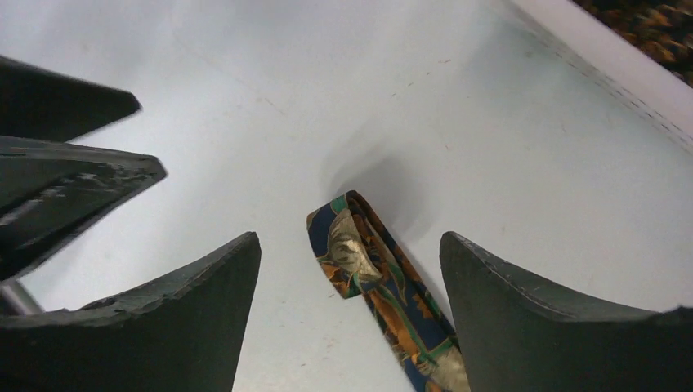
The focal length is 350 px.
Question: Teleop check — nudging the hand 40 mm forward, would it still be short of the white plastic basket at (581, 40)? Yes or no?
Answer: Yes

Question: How far left/right must the TCP travel to sit in line with the white plastic basket, in millimetres? Roughly is fine.
Answer: Right: 102 mm

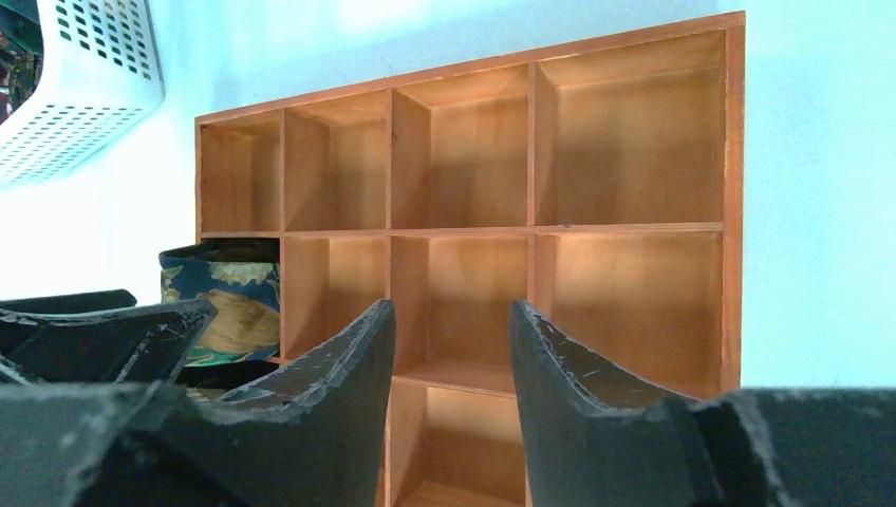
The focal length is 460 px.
Question: Teleop check — nudging the hand 100 mm forward, would it still be short of the white plastic basket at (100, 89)? Yes or no?
Answer: Yes

Question: How far left/right must the TCP travel to sit in line with the white plastic basket, in millimetres? Roughly is fine.
Answer: Left: 281 mm

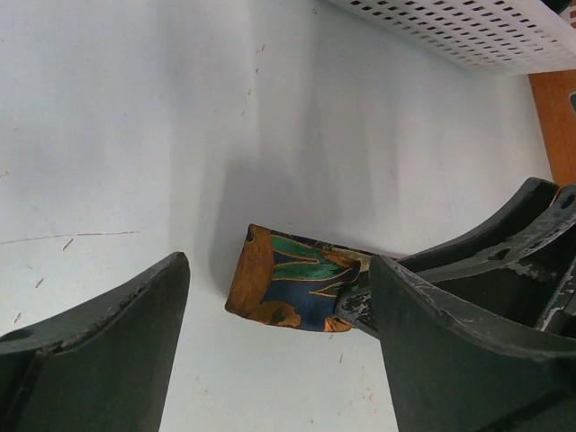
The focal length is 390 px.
Question: Teleop check — nudging the hand 300 mm forward, would it still be short of the white plastic basket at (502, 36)? Yes or no?
Answer: No

Question: How far left/right must the TCP travel to sit in line with the white plastic basket, in millimetres? Roughly is fine.
Answer: Right: 162 mm

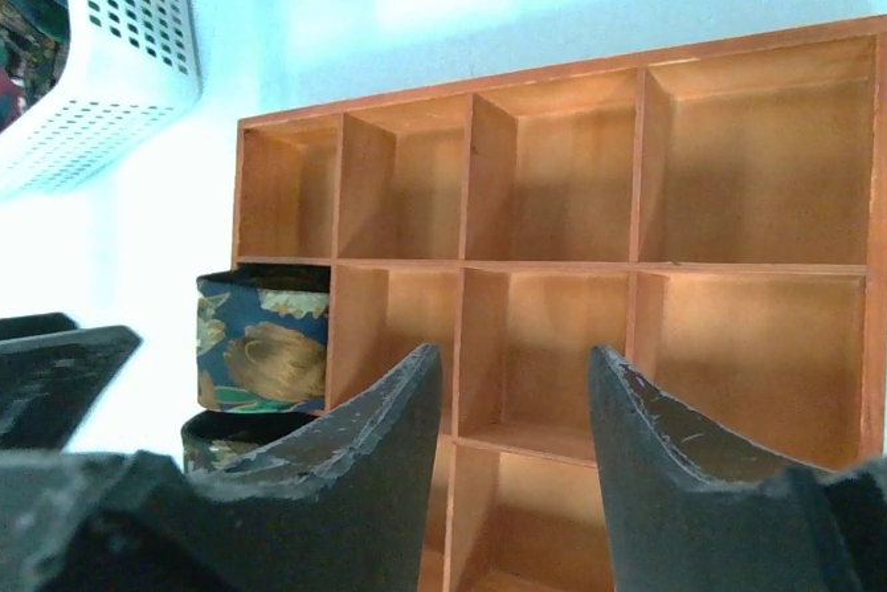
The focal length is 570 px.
Question: Teleop check — nudging the hand 600 mm forward, would it still be short of the white plastic basket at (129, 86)? Yes or no?
Answer: No

Question: How far left/right must the TCP travel to sit in line with the white plastic basket, in millimetres? Roughly is fine.
Answer: Left: 262 mm

